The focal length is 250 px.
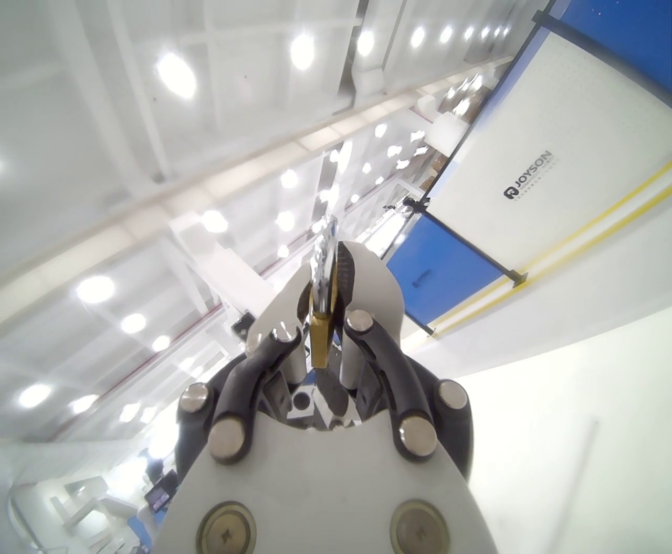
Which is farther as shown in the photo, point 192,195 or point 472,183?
point 192,195

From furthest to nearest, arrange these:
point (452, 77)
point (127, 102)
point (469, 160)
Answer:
point (452, 77)
point (127, 102)
point (469, 160)

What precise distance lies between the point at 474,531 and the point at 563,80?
6.845 ft

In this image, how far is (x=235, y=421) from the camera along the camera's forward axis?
0.226ft

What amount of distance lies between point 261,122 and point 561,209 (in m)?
4.613

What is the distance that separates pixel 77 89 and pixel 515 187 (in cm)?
427.6

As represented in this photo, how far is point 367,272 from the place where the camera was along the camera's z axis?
118mm

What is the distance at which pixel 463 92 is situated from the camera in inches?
285.99

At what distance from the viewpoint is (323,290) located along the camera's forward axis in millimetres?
117

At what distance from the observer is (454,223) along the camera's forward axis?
227.9 centimetres

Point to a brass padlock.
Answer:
(317, 337)

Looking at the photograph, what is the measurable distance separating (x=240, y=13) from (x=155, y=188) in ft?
8.850

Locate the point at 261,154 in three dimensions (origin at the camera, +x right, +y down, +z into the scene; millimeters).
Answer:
(-1236, -2060, 4643)

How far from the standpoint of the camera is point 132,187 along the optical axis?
357.5 centimetres

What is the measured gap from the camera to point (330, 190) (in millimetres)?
6768

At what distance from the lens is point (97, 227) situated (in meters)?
3.303

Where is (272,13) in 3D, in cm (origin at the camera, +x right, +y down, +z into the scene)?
(-78.3, -360.1, 339.3)

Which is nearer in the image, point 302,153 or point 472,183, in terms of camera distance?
point 472,183
